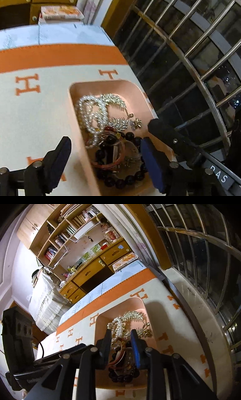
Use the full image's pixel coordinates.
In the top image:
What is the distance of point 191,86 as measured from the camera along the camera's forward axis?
468mm

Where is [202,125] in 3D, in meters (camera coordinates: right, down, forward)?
(0.334, 0.104, 0.434)

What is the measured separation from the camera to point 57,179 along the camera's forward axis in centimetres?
6.8

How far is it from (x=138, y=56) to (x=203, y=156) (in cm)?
69.0

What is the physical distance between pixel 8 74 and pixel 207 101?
59.7 centimetres

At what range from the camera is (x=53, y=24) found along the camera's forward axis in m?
0.311

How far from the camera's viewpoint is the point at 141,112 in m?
0.234

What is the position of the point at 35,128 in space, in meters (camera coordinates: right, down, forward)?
(-0.127, 0.045, 0.158)

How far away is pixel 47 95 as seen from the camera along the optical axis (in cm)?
19.4

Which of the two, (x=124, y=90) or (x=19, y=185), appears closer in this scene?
(x=19, y=185)

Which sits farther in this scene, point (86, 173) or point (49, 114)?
point (49, 114)

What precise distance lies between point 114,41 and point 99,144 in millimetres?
868

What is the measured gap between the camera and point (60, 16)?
0.544 m

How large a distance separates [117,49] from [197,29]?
0.363 metres

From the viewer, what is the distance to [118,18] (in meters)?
0.728

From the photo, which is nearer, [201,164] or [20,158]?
[201,164]

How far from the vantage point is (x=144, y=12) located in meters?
0.605
